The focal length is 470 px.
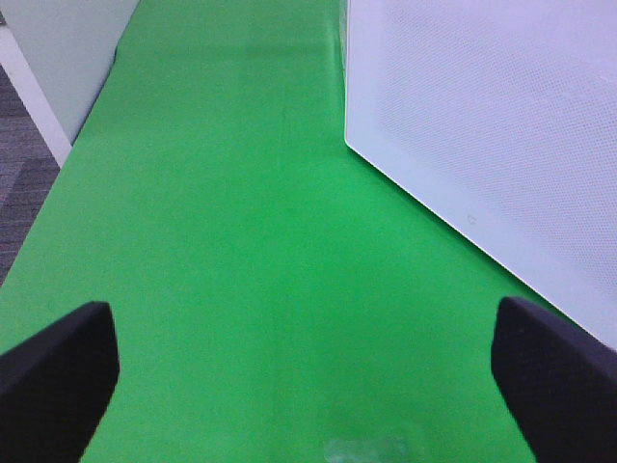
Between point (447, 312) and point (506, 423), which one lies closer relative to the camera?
point (506, 423)

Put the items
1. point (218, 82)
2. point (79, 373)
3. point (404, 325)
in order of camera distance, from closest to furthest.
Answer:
point (79, 373)
point (404, 325)
point (218, 82)

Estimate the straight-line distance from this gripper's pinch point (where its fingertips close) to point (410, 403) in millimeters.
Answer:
263

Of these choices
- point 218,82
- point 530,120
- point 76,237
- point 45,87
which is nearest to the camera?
point 530,120

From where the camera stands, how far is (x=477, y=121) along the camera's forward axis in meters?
0.37

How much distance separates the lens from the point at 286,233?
0.47 meters

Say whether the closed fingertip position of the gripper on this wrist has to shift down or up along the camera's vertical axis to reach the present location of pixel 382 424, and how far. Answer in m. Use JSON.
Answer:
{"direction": "down", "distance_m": 0.120}

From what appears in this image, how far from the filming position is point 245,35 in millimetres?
772

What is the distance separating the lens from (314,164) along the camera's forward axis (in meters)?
0.54

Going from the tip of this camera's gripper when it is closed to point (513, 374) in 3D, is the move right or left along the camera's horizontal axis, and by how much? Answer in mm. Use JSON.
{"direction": "right", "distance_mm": 48}

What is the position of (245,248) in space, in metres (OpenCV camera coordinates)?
(-0.060, 0.037, 0.464)

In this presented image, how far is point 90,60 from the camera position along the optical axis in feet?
2.25

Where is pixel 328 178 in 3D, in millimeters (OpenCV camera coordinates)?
(24, -35, 523)

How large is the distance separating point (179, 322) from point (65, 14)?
1.501ft

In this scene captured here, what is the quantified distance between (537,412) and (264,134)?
0.51 metres

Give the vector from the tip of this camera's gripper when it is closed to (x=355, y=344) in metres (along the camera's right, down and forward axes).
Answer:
(0.039, 0.076, 0.263)

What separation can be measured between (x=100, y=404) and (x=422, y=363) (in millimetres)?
301

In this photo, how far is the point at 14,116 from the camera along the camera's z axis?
2.17m

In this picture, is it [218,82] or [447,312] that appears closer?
[447,312]

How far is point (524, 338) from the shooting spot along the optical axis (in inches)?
4.18

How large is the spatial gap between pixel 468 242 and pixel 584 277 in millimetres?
111

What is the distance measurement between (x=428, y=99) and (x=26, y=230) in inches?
66.03

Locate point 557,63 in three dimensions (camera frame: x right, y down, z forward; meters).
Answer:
(0.155, -0.091, 0.297)

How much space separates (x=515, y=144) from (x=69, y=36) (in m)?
0.57

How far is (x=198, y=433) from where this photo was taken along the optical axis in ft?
1.13

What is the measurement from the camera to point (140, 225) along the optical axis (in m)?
0.50
